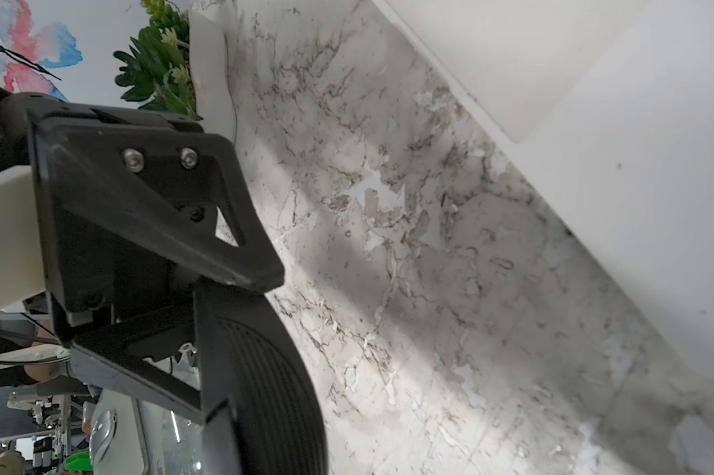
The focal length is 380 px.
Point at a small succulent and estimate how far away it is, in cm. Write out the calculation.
Location: (158, 60)
Edge pixels: (117, 58), (187, 50)
Span in pixels = √((187 − 117)² + (58 − 50)²) = 70 px
Real span ≈ 6.3 cm
Distance = focal length × real span / span in pixels = 380 × 6.3 / 70 = 34.2 cm
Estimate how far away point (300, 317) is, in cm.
25.1
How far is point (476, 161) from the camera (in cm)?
15.0
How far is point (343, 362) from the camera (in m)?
0.21
